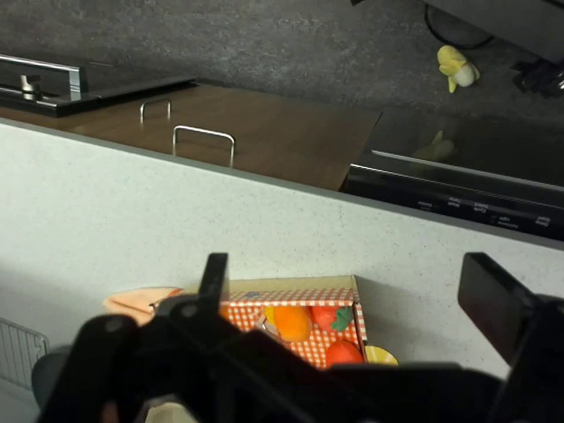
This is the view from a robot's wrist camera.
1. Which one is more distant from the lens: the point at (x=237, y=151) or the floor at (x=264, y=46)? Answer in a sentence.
Of the two, the point at (x=237, y=151) and the floor at (x=264, y=46), the farther is the floor at (x=264, y=46).
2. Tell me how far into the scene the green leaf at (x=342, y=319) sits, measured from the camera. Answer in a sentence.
From where the picture was taken, the green leaf at (x=342, y=319) is about 517 millimetres away.
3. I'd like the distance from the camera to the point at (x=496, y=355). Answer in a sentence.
Looking through the camera, the point at (x=496, y=355) is about 535 millimetres away.
